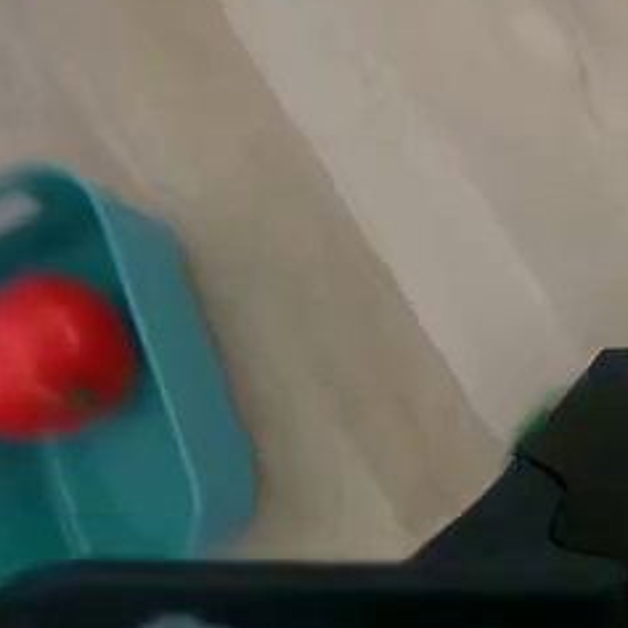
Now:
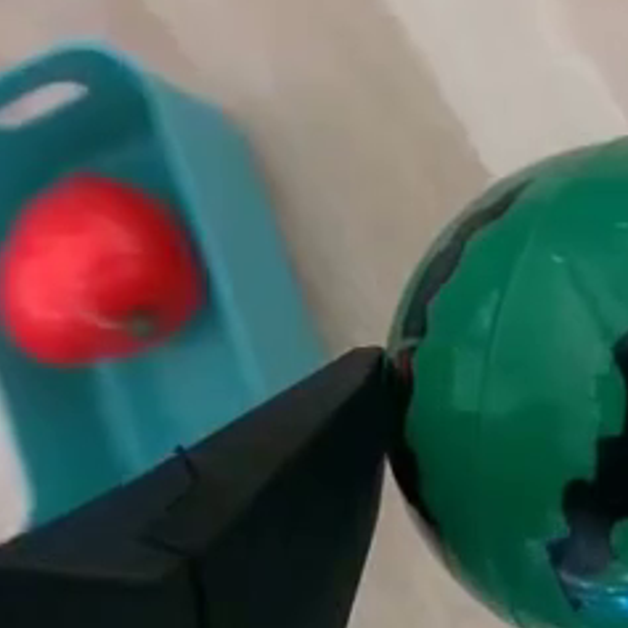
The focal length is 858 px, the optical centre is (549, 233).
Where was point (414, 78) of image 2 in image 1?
[317, 183]
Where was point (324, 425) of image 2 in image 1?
on the gripper
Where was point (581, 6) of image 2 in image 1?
[450, 121]
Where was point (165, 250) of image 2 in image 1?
[105, 333]
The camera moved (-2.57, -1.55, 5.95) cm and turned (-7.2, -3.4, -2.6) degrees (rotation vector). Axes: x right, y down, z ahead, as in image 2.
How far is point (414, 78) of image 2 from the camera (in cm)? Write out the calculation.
Same point in image 1: (317, 183)
Lens distortion: small
Without the rotation = (317, 183) rotated by (7.2, 3.4, 2.6) degrees = (373, 66)
Parallax in x = 373 - 414 = -41 px
Pixels from centre = 373 - 549 = -176 px
Depth = (focal length * move right - pixels from centre * move ahead) / parallax = (858 * (-2.57) - (-176) * 5.95) / (-41) = (-2205.06 - (-1047.2)) / (-41) = -1157.86 / (-41) = 28.2 cm
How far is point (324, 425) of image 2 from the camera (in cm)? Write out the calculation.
Same point in image 1: it moves with the camera, so can't triangulate
Depth by eye ≈ 8.1 cm
